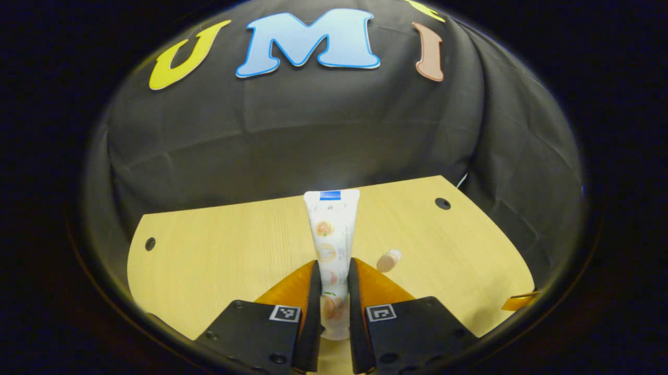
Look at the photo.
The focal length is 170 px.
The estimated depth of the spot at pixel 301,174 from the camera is 47 cm.
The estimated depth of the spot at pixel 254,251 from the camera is 29 cm.
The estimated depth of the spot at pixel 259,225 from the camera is 35 cm.
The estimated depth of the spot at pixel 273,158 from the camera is 42 cm.
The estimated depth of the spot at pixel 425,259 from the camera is 27 cm.
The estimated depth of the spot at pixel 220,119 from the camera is 32 cm.
